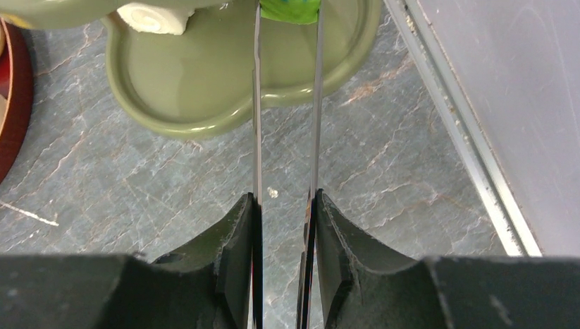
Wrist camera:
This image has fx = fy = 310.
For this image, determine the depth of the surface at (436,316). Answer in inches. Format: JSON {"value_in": 1.2}
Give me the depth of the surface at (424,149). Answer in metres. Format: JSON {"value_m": 0.242}
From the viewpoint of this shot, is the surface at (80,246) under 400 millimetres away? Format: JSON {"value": true}
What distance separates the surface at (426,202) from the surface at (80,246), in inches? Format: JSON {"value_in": 11.7}
